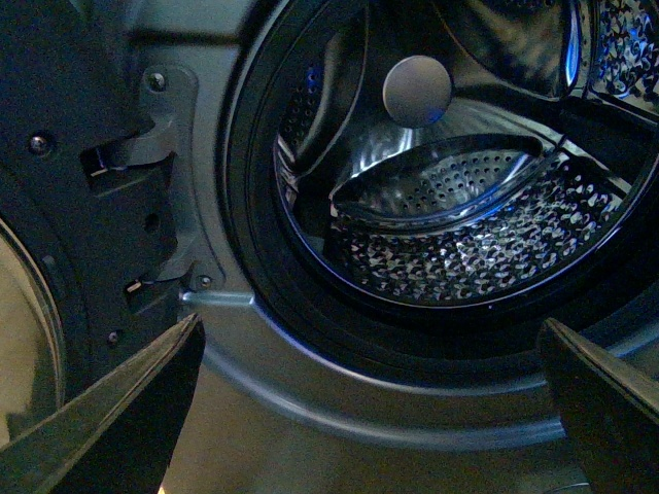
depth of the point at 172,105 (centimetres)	23.8
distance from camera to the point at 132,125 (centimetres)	21.8
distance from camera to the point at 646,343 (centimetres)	33.9
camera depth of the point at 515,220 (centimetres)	69.0
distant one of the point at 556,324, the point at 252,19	point at 252,19
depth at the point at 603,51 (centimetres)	56.7
